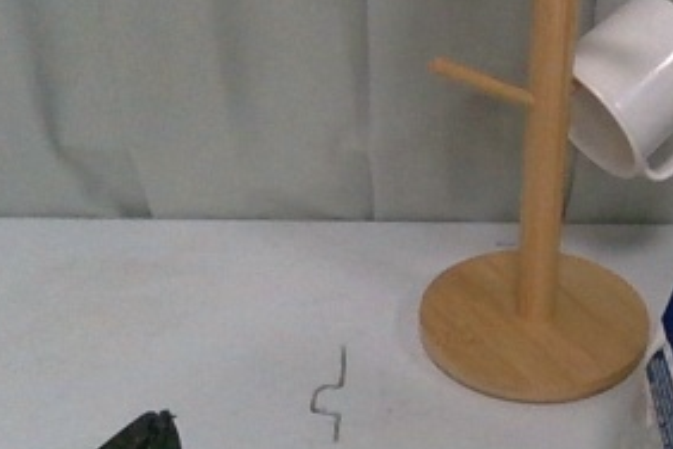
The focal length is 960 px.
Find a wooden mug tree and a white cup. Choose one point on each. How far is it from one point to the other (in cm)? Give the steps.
Wooden mug tree: pixel (531, 326), depth ≈ 51.3 cm
White cup: pixel (643, 70), depth ≈ 45.5 cm
Difference in the image plane ≈ 13.7 cm
Depth difference = 51.3 - 45.5 = 5.8 cm
Straight-line distance = sqrt(difference in the image plane^2 + depth difference^2) = sqrt(13.7^2 + 5.8^2) = 14.9 cm
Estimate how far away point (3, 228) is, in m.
0.617
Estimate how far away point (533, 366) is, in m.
0.488
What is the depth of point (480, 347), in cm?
49.8
